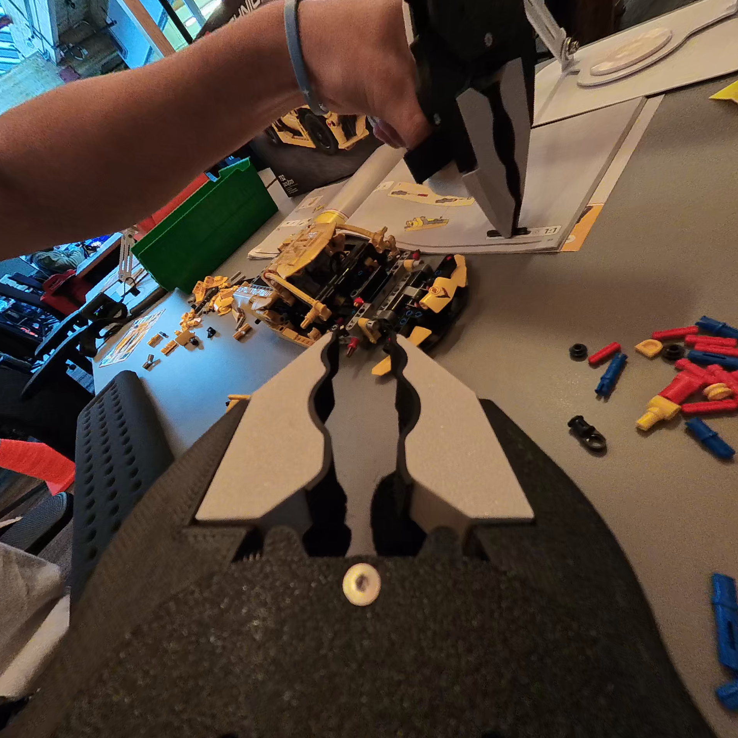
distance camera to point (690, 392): 12.9cm
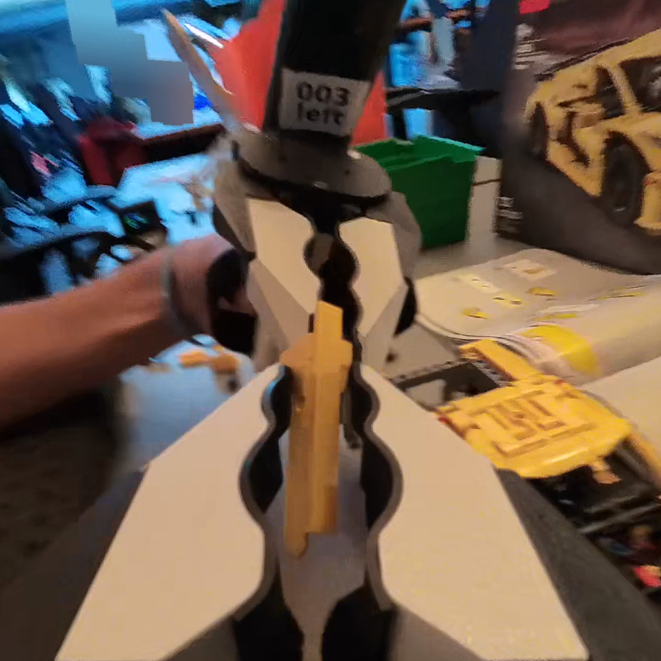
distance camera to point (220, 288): 22.0cm
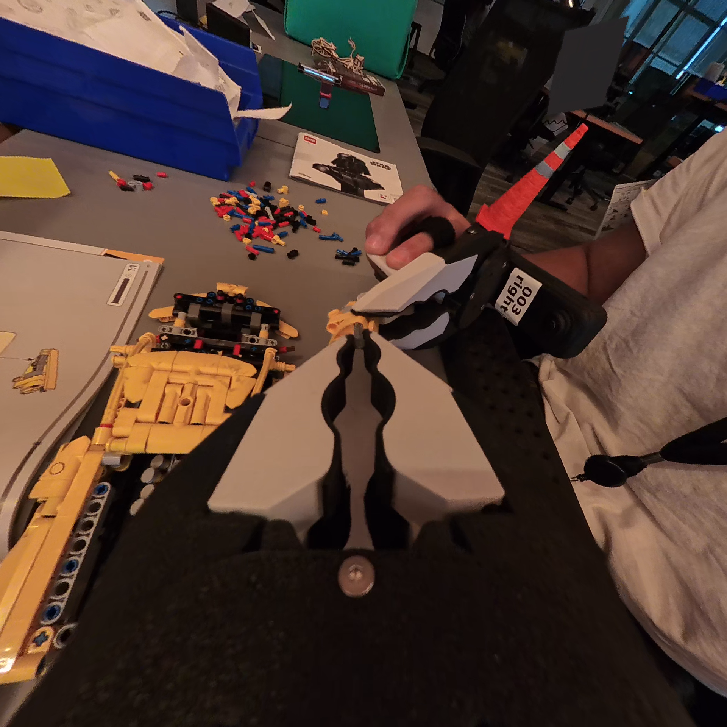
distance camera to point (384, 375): 10.3cm
